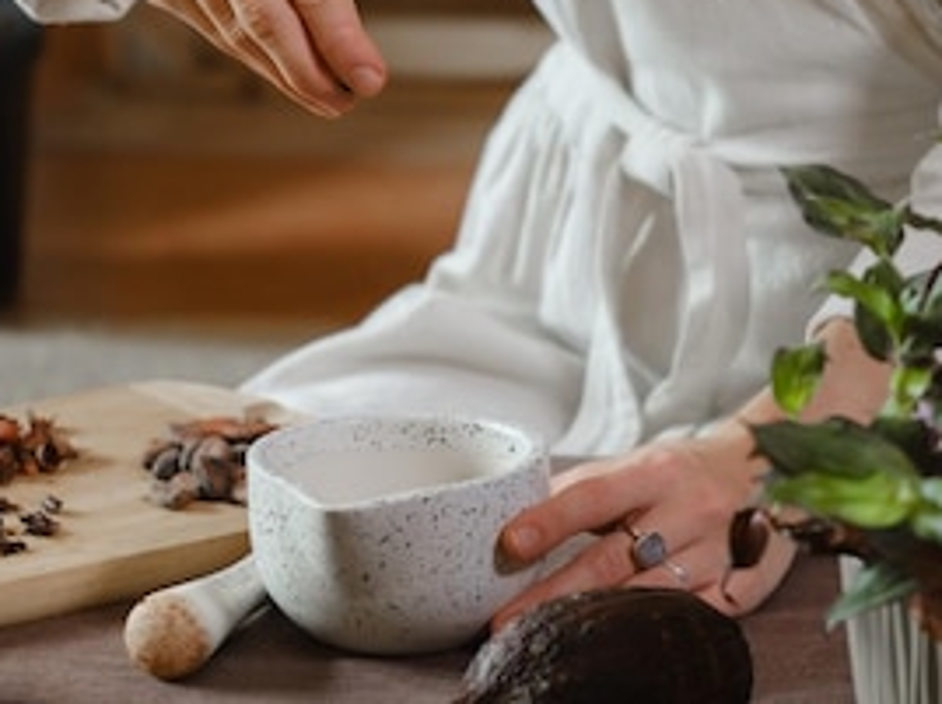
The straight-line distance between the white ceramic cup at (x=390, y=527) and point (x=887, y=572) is 0.3 meters.
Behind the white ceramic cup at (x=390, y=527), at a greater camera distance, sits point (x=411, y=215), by 2.3 meters.
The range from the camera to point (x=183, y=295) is 3.9 meters.
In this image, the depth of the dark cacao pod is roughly 1.7 meters.
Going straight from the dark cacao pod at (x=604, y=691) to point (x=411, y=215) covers 2.5 meters.
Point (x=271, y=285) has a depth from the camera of 3.9 meters.
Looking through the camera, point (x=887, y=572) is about 1.6 meters away.
